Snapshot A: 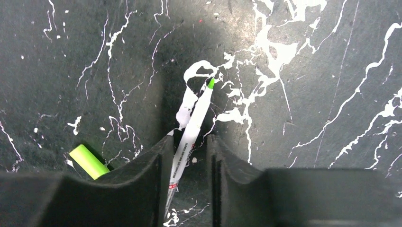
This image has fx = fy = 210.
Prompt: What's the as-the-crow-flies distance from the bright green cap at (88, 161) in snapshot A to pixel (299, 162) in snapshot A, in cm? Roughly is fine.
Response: 16 cm

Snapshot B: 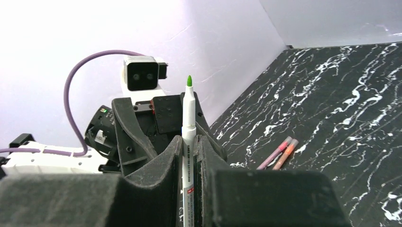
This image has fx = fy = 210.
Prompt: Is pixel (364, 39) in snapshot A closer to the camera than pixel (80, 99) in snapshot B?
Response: yes

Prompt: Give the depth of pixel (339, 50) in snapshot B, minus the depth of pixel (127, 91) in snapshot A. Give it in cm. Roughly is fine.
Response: 47 cm

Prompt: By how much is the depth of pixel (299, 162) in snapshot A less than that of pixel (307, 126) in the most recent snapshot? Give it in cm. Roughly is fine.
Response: 34 cm

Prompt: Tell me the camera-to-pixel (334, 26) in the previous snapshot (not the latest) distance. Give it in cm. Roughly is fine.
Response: 12 cm

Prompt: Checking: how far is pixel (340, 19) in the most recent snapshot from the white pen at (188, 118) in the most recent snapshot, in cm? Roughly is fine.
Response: 67 cm

